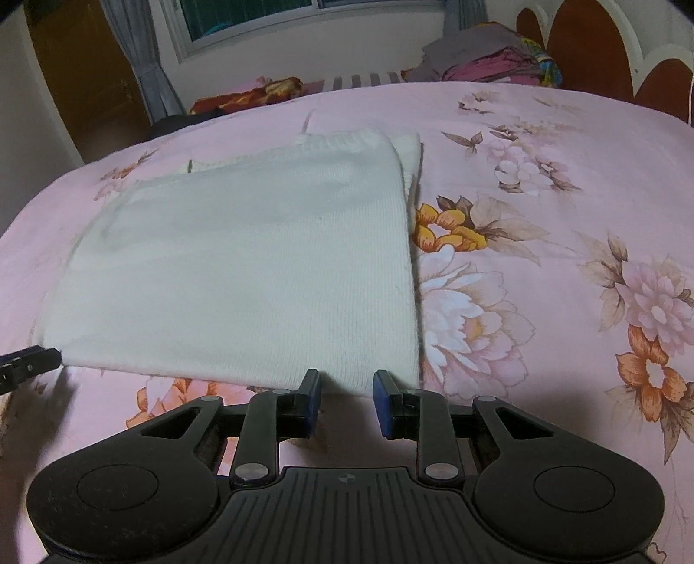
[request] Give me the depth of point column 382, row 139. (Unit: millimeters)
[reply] 309 millimeters.
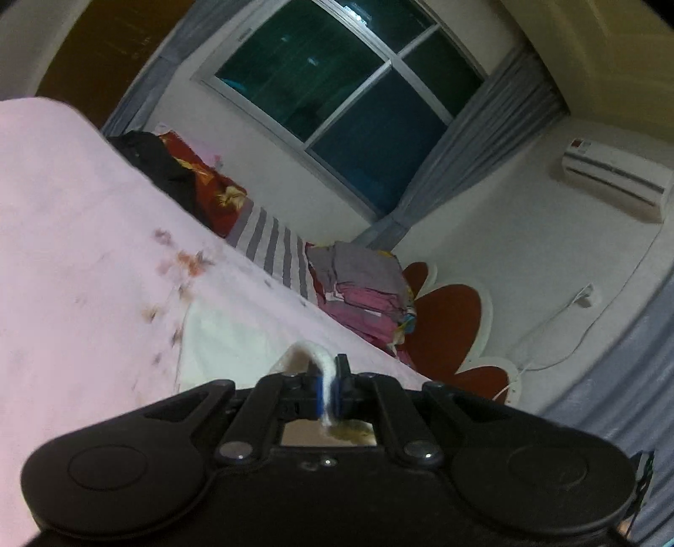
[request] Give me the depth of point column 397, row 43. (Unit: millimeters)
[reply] 1583 millimeters.
